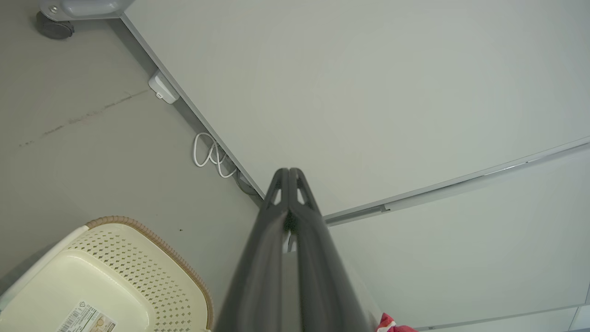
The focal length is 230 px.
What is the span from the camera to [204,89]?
2.301 ft

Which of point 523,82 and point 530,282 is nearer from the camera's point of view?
point 523,82

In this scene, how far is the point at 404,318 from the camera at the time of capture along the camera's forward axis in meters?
1.362

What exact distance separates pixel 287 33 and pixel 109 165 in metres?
0.542

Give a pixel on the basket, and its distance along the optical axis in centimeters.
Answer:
(115, 277), 42.0 centimeters

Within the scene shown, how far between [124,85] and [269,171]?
0.514 metres

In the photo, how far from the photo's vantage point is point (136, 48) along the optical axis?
0.699 metres

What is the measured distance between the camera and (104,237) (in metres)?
0.372

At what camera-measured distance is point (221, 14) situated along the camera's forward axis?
584 mm

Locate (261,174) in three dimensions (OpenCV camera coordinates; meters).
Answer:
(-0.129, 0.060, 0.866)

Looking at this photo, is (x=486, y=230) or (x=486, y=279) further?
(x=486, y=279)

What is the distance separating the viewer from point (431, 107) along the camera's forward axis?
66.1 centimetres

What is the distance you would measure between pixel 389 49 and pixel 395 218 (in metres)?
0.649

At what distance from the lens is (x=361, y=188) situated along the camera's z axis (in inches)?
33.66

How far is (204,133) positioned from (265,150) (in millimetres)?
244

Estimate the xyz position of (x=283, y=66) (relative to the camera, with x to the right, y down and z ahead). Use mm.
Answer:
(-32, -260, 640)

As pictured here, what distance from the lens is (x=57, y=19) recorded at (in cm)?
45.2
